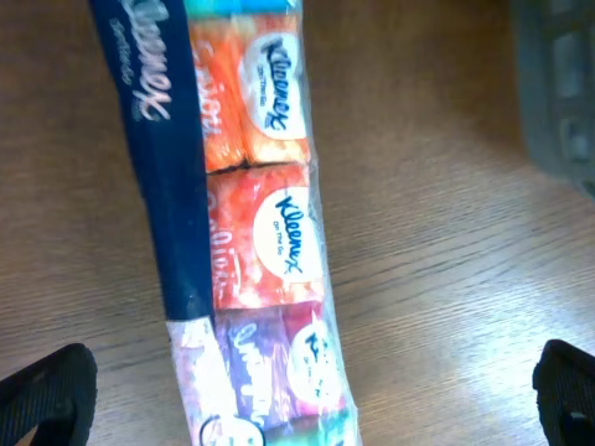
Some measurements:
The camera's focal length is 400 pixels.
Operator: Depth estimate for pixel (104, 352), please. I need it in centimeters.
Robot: Pixel (104, 352) sits about 21 cm away.
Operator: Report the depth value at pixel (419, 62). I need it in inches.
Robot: Estimated at 8 in.
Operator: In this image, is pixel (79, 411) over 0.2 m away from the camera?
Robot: no
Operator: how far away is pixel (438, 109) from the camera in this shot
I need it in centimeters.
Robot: Close to 21 cm.
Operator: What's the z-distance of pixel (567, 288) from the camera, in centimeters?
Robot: 24 cm, roughly.
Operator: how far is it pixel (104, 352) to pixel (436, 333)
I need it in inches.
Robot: 7 in
